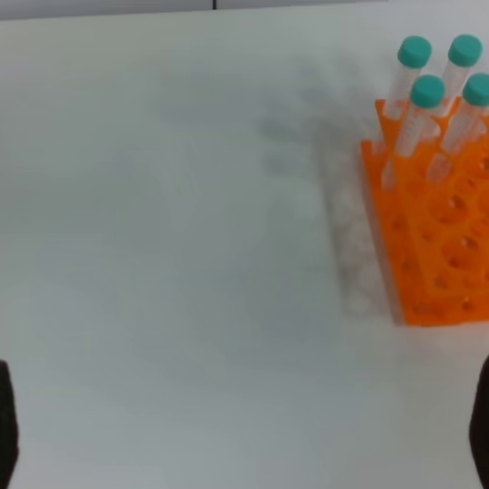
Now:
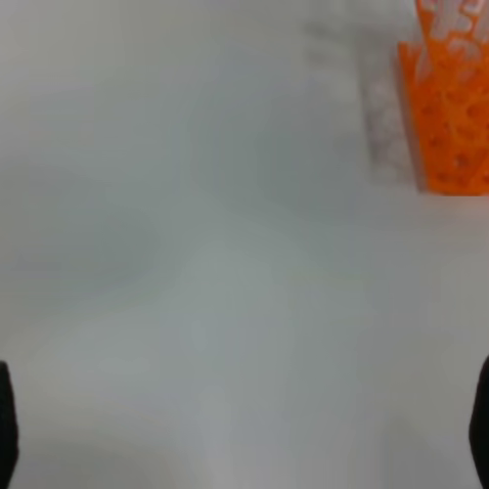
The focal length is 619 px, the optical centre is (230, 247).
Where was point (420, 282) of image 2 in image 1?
[403, 443]
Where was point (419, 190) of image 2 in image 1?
[396, 323]
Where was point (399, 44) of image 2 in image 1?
[362, 143]
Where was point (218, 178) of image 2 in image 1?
[177, 333]
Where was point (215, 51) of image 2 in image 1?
[165, 168]
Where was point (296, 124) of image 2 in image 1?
[257, 253]
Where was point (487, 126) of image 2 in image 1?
[463, 262]
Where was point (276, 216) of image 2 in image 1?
[243, 375]
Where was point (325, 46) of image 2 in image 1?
[284, 149]
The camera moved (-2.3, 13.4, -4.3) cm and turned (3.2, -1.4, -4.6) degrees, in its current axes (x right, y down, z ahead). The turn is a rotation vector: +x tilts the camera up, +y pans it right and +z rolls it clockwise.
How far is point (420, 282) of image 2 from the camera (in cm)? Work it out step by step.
Same point in image 1: (403, 443)
Lens distortion: small
With the camera's turn undone = (403, 443) rotated by (-3.2, 1.4, 4.6) degrees = (405, 498)
Shift in y = 498 - 282 = 216 px
Pixels from centre = 498 - 247 = 251 px
Depth = (focal length * move down - pixels from centre * move ahead) / shift = (619 * 13.4 - 251 * (-4.3)) / 216 = (8294.6 - (-1079.3)) / 216 = 9373.9 / 216 = 43.4 cm
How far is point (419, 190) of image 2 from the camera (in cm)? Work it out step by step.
Same point in image 1: (396, 323)
Lens distortion: small
With the camera's turn undone = (396, 323) rotated by (-3.2, 1.4, 4.6) degrees = (406, 373)
Shift in y = 373 - 190 = 183 px
Pixels from centre = 373 - 247 = 126 px
Depth = (focal length * move down - pixels from centre * move ahead) / shift = (619 * 13.4 - 126 * (-4.3)) / 183 = (8294.6 - (-541.8)) / 183 = 8836.4 / 183 = 48.3 cm
